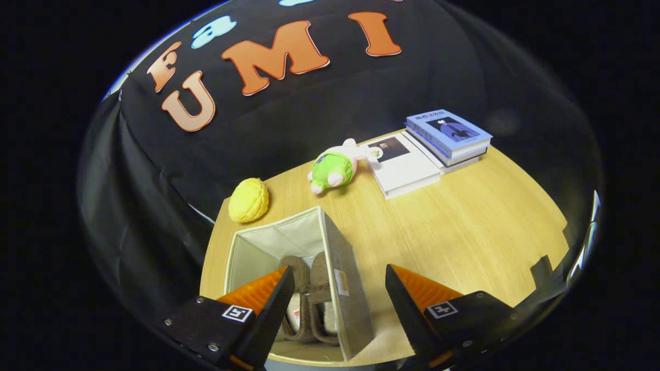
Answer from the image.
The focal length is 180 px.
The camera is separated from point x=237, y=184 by 86 cm.
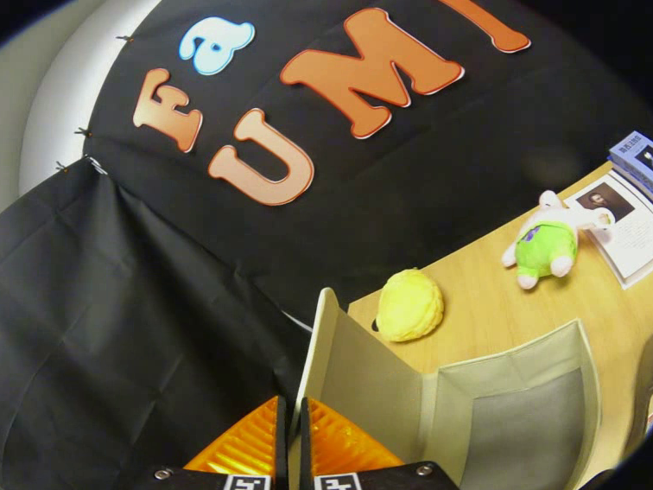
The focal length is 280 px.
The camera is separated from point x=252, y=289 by 105 cm.
